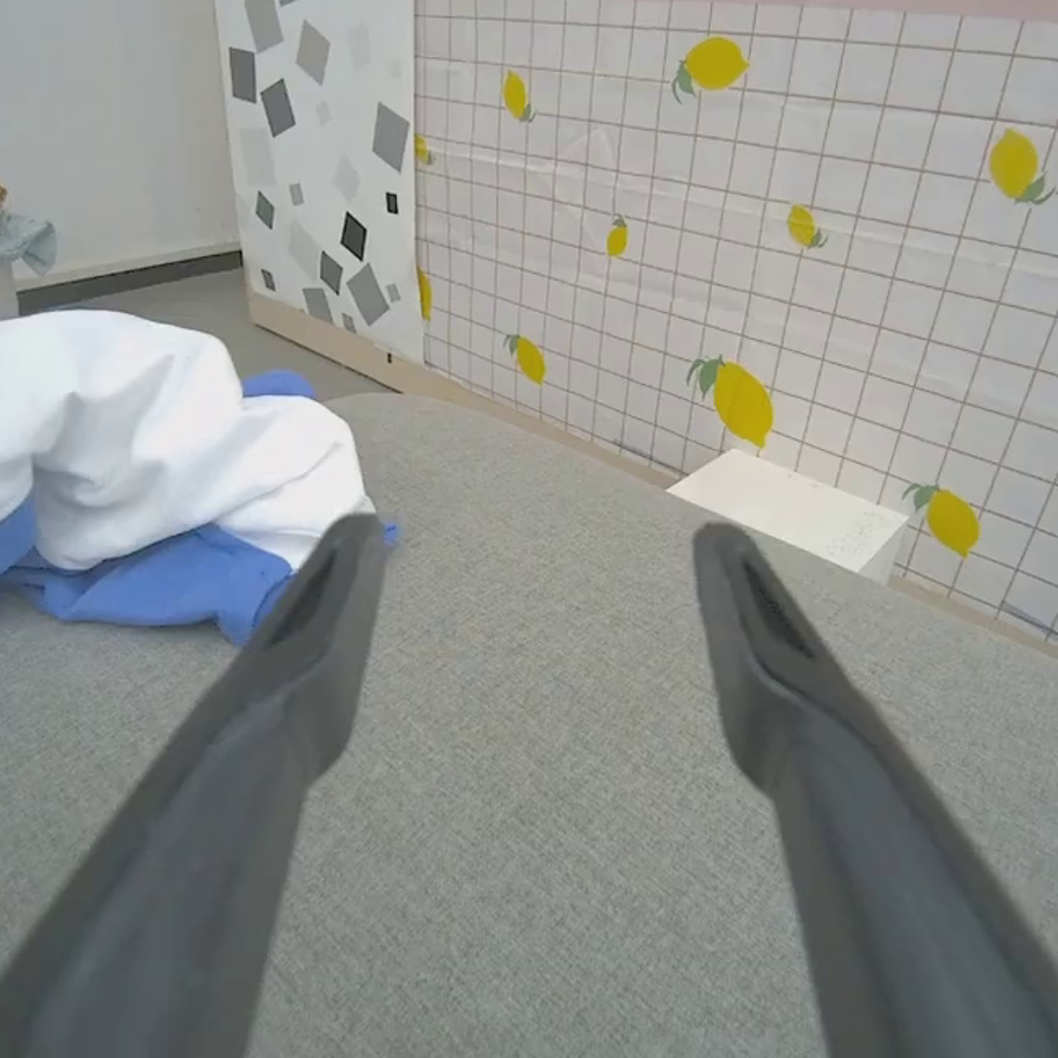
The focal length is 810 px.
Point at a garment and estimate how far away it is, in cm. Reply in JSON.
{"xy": [126, 488], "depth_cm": 32.9}
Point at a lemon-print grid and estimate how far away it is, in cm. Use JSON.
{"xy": [954, 353], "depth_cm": 79.8}
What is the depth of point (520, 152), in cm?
108.5
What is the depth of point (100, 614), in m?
0.340
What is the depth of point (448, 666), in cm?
32.6
